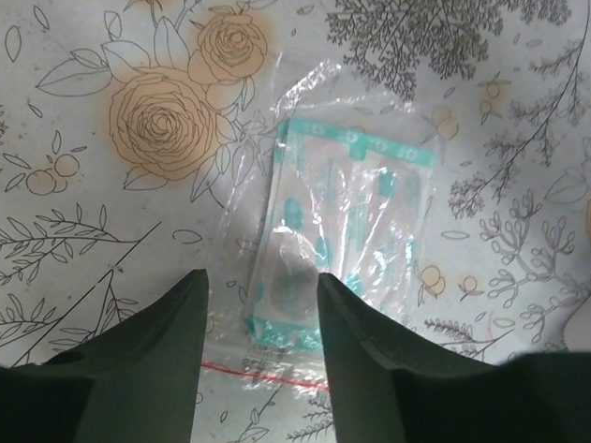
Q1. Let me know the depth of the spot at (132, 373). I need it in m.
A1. 0.064 m.

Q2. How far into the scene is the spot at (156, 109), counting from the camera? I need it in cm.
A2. 14.8 cm.

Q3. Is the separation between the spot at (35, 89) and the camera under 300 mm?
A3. Yes.

